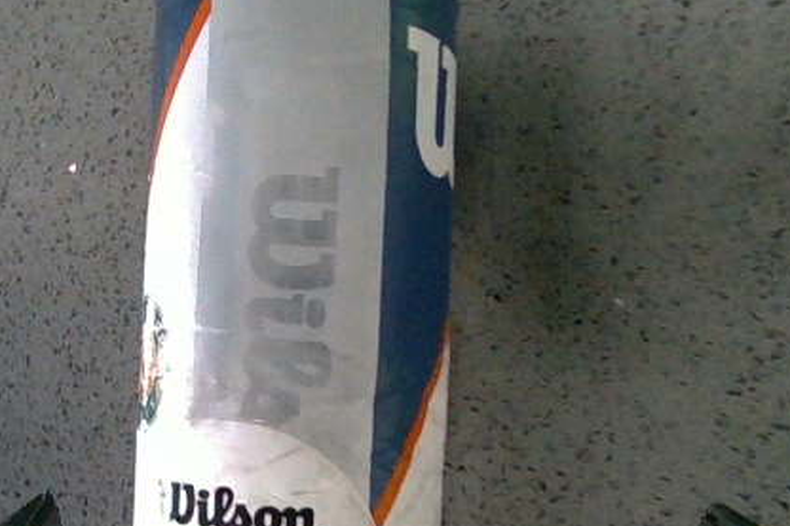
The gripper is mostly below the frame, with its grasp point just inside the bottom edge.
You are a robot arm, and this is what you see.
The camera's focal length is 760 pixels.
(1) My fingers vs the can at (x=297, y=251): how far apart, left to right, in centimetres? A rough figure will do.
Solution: 1 centimeter to the left
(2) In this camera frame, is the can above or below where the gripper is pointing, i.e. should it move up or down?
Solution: up
